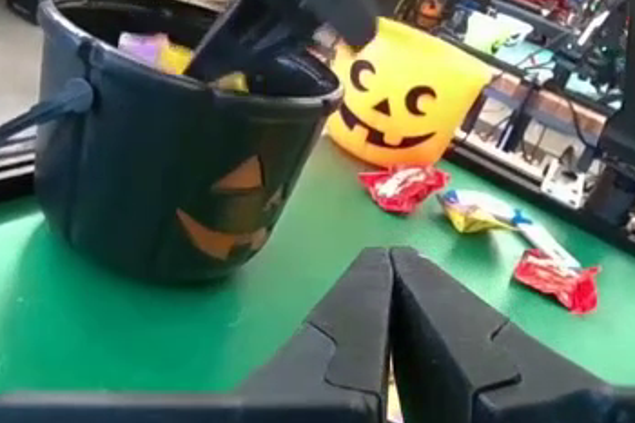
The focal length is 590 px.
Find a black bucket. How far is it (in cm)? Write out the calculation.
Position in the image: (173, 157)
Edges: (42, 80), (287, 198)
Apparent size = √((287 - 42)² + (198 - 80)²) = 272 px
Real size ≈ 14.3 cm
Distance from the camera = focal length · real size / apparent size = 590 · 14.3 / 272 = 31.0 cm
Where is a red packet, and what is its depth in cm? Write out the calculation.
Position in the image: (566, 284)
Edges: (515, 268), (596, 293)
Apparent size = √((596 - 515)² + (293 - 268)²) = 85 px
Real size ≈ 7.4 cm
Distance from the camera = focal length · real size / apparent size = 590 · 7.4 / 85 = 51.4 cm
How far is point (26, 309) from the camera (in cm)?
29.3
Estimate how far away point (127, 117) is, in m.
0.272
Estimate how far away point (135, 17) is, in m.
0.395
